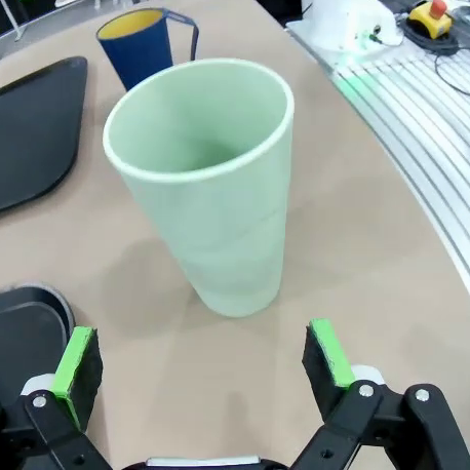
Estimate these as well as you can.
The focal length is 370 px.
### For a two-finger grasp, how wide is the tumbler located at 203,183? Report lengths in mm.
75 mm or so.

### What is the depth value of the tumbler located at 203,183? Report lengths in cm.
13.6 cm from the camera.

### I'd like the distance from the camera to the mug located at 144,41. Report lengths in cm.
It's 34.4 cm away.

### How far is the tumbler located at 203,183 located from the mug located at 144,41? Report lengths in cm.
About 27.9 cm, straight-line.

